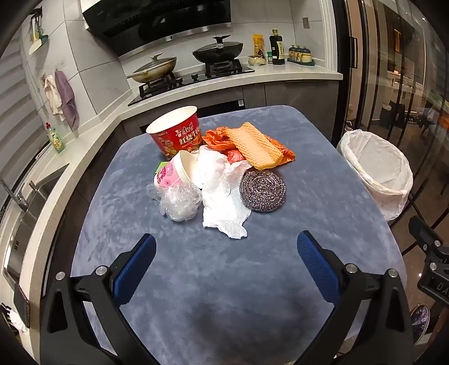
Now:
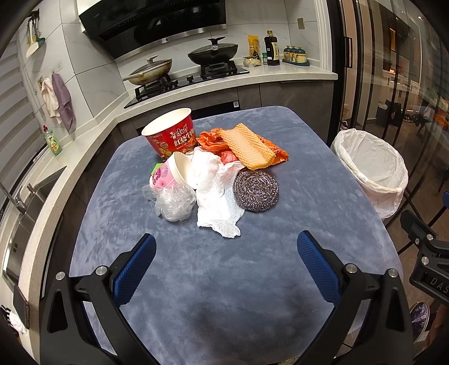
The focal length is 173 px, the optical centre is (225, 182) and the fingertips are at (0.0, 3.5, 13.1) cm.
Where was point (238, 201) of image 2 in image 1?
[245, 201]
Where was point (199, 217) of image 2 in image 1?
[205, 217]
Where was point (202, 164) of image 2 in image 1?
[208, 163]
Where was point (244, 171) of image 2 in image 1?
[251, 170]
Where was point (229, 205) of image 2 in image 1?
[236, 205]
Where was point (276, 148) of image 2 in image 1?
[283, 147]
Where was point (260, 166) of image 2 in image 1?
[267, 165]
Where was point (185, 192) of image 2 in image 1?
[191, 192]
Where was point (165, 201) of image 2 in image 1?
[171, 200]
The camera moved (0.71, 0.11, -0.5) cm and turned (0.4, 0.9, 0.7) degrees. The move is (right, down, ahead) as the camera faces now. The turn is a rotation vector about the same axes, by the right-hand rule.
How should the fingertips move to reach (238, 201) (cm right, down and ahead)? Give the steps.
In image 1: (245, 201)
Lens distortion: small
With the camera's turn undone = (245, 201) rotated by (-0.4, -0.9, -0.7) degrees = (243, 202)
Parallax in x = 243 − 238 = 5 px, too small to triangulate
Depth by eye ≈ 29.8 cm
Right of the camera ≈ 2.4 cm
Down from the camera ≈ 3.3 cm
From the fingertips = (right, down, depth) − fingertips = (2.4, 3.3, 29.8) − (0.0, 3.5, 13.1) = (2.4, -0.2, 16.7) cm
Between the fingers? no
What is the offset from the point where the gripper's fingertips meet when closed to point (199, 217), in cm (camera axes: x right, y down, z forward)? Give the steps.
In image 1: (205, 217)
Lens distortion: small
With the camera's turn undone = (205, 217) rotated by (-0.4, -0.9, -0.7) degrees = (203, 219)
Parallax in x = 203 − 199 = 4 px, too small to triangulate
Depth by eye ≈ 29.7 cm
Right of the camera ≈ -4.5 cm
Down from the camera ≈ 6.2 cm
From the fingertips = (right, down, depth) − fingertips = (-4.5, 6.2, 29.7) − (0.0, 3.5, 13.1) = (-4.5, 2.7, 16.6) cm
Between the fingers? no
